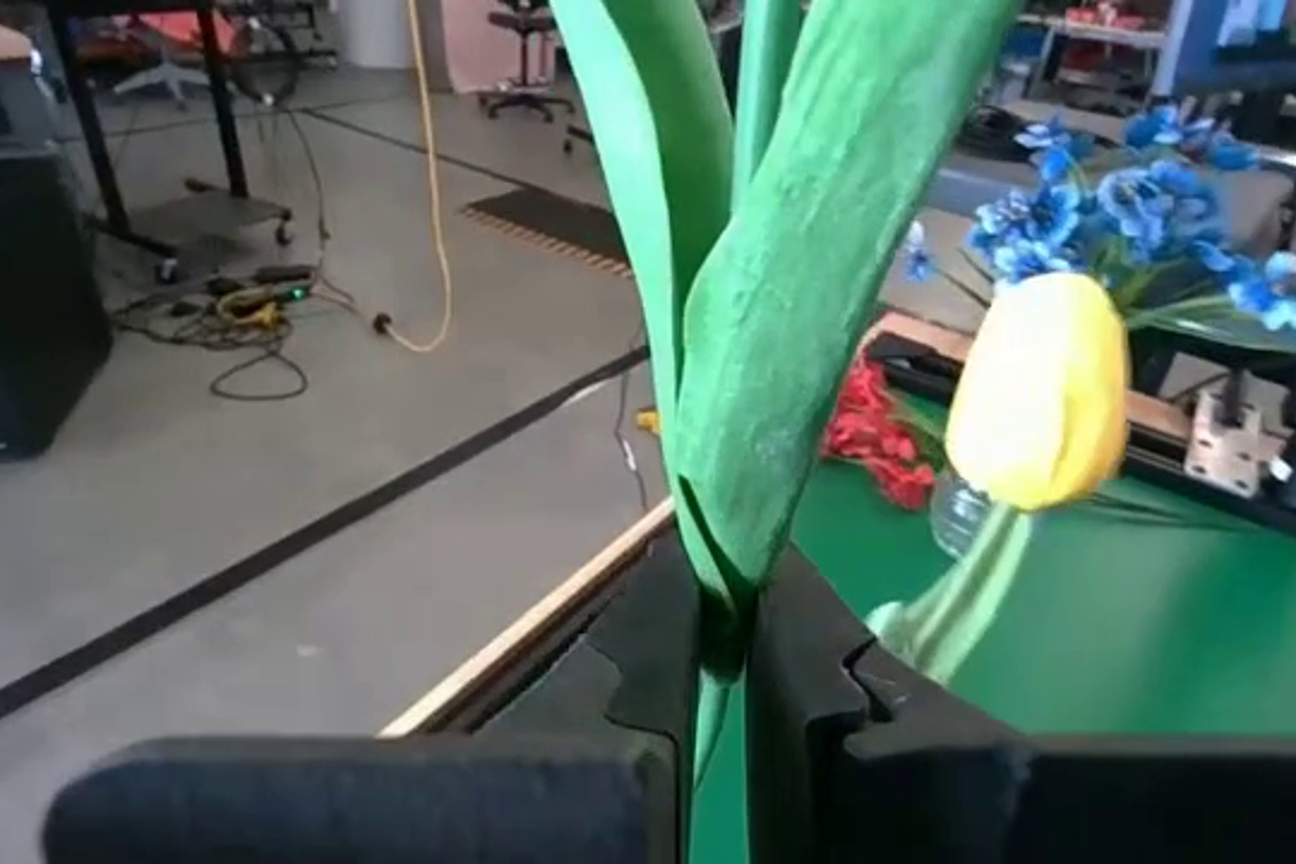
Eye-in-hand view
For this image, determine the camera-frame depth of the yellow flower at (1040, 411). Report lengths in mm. 150
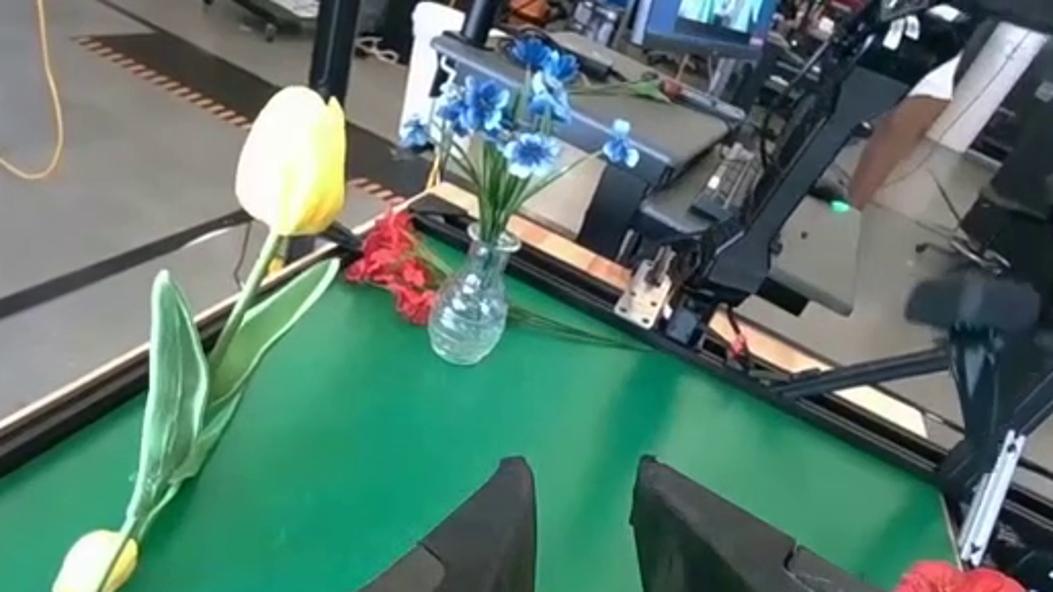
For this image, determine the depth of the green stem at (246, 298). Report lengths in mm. 223
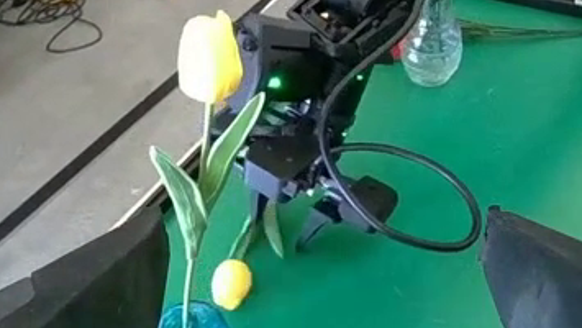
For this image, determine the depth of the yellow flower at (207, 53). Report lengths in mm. 276
